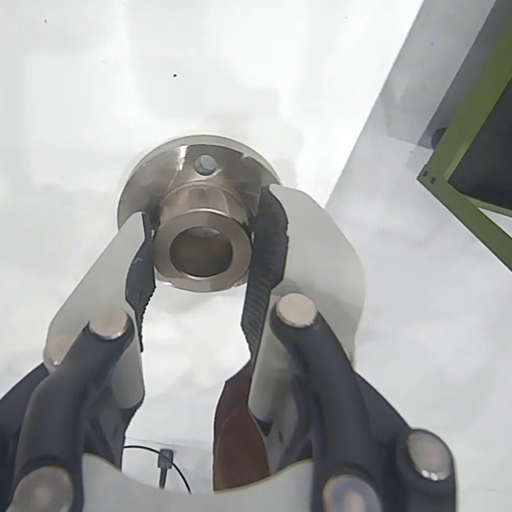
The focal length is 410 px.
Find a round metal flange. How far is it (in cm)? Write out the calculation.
Pixel: (198, 186)
Edges: (167, 283), (217, 136)
Size in pixels = sqrt((217 - 167)^2 + (283 - 136)^2) = 155 px
Actual size ≈ 4.7 cm
Depth = focal length * actual size / size in pixels = 410 * 4.7 / 155 = 12.4 cm
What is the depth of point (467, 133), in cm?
60.4
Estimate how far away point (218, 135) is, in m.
0.12
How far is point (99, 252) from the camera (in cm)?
14.8
